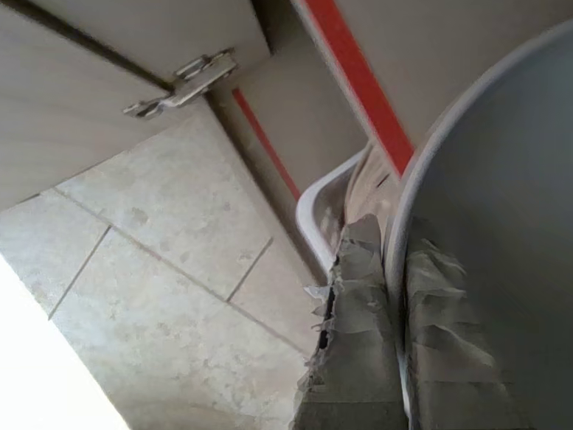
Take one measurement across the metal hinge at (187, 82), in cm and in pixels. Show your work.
Actual span ≈ 11.1 cm
Edges: (134, 116), (232, 55)
Span in the image = √((232 - 134)² + (116 - 55)²) = 115 px
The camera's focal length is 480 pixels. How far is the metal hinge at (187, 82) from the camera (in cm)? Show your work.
Depth = focal length · actual span / span in the image = 480 · 11.1 / 115 = 46.3 cm
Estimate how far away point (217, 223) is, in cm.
65.0
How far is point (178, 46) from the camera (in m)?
0.375
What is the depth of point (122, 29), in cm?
30.1
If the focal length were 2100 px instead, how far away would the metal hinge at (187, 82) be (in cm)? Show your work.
Depth = focal length · actual span / span in the image = 2100 · 11.1 / 115 = 202.7 cm
